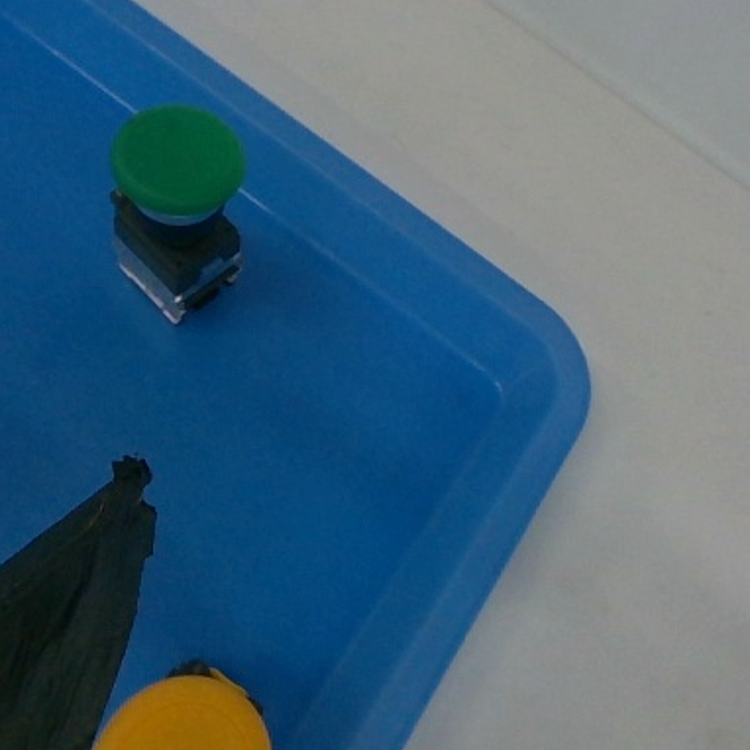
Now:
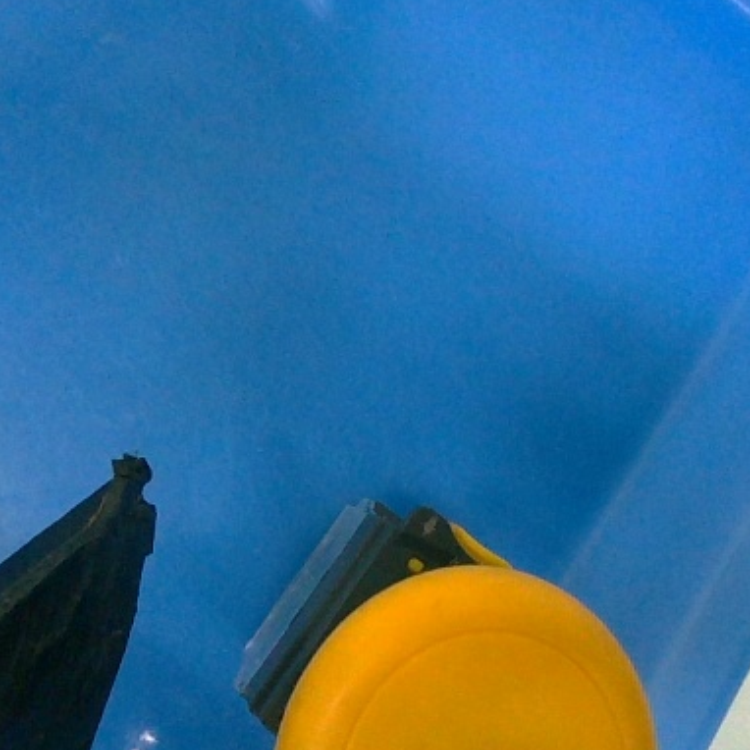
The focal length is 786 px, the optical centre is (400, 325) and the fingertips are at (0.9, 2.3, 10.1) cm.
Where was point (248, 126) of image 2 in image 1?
[119, 428]
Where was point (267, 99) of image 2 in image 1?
[132, 411]
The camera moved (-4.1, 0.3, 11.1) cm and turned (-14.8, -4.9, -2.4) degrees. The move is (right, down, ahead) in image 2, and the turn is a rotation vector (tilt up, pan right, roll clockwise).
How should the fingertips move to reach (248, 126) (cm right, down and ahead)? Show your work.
In image 1: (119, 428)
Lens distortion: small
Corrected for the turn = (119, 428) rotated by (14.8, 4.9, 2.4) degrees = (193, 214)
Disparity in y = 214 - 126 = 88 px
Pixels from centre = 214 - 325 = -111 px
Depth = (focal length * move down - pixels from centre * move ahead) / disparity = (786 * 0.3 - (-111) * 11.1) / 88 = (235.8 - (-1232.1)) / 88 = 1467.9 / 88 = 16.7 cm
Right of the camera = (x - centre x) * depth / focal length = (248 - 400) * 16.7 / 786 = -3.2 cm
Down from the camera = (y - centre y) * depth / focal length = (126 - 325) * 16.7 / 786 = -4.2 cm
Offset = (right, down, depth) - fingertips = (-3.2, -4.2, 16.7) - (0.9, 2.3, 10.1) = (-4.1, -6.5, 6.6) cm
Between the fingers? no
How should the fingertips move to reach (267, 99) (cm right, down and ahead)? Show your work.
In image 1: (132, 411)
Lens distortion: small
Corrected for the turn = (132, 411) rotated by (14.8, 4.9, 2.4) degrees = (205, 197)
Disparity in y = 197 - 99 = 98 px
Pixels from centre = 197 - 325 = -128 px
Depth = (focal length * move down - pixels from centre * move ahead) / disparity = (786 * 0.3 - (-128) * 11.1) / 98 = (235.8 - (-1420.8)) / 98 = 1656.6 / 98 = 16.9 cm
Right of the camera = (x - centre x) * depth / focal length = (267 - 400) * 16.9 / 786 = -2.9 cm
Down from the camera = (y - centre y) * depth / focal length = (99 - 325) * 16.9 / 786 = -4.9 cm
Offset = (right, down, depth) - fingertips = (-2.9, -4.9, 16.9) - (0.9, 2.3, 10.1) = (-3.8, -7.2, 6.8) cm
Between the fingers? no
